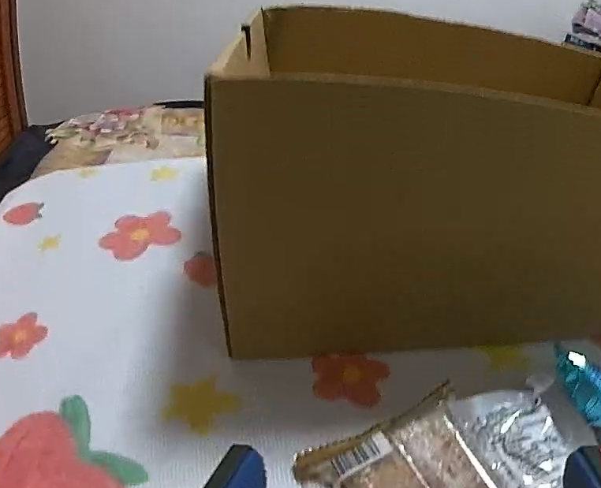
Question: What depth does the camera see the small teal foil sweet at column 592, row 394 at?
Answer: 15.5 centimeters.

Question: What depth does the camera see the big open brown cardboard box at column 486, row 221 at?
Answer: 17.3 centimeters.

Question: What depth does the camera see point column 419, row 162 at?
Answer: 15.8 centimeters.

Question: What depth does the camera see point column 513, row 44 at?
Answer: 35.2 centimeters.

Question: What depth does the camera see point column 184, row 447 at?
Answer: 17.2 centimeters.

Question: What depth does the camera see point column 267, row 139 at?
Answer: 15.3 centimeters.

